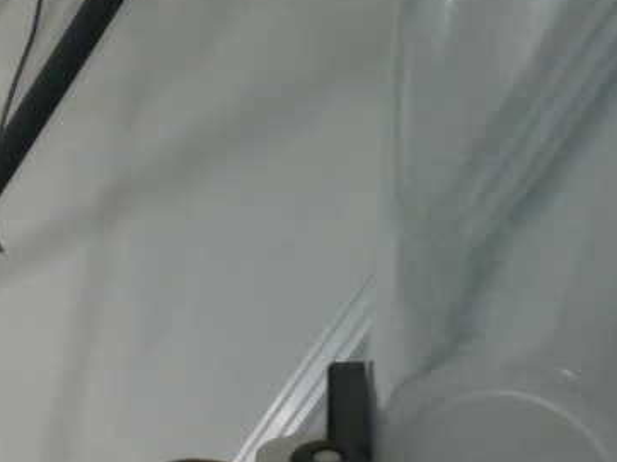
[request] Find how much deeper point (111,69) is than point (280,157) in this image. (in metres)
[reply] 0.38 meters
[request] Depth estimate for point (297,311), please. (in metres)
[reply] 1.16 meters
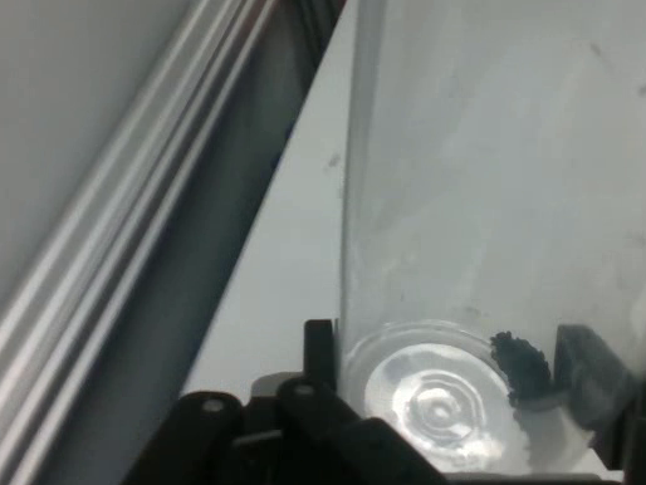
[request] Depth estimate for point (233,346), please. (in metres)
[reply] 0.46 meters
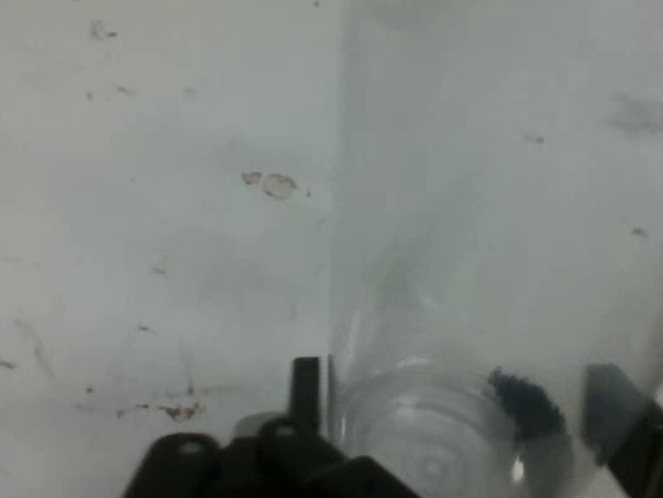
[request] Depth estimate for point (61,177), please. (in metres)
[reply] 0.28 meters
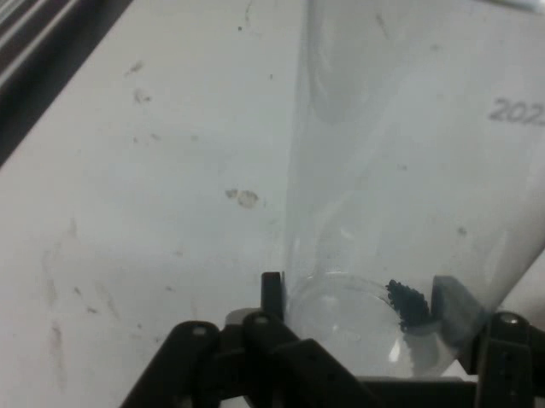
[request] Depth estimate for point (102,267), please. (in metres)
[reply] 0.28 meters
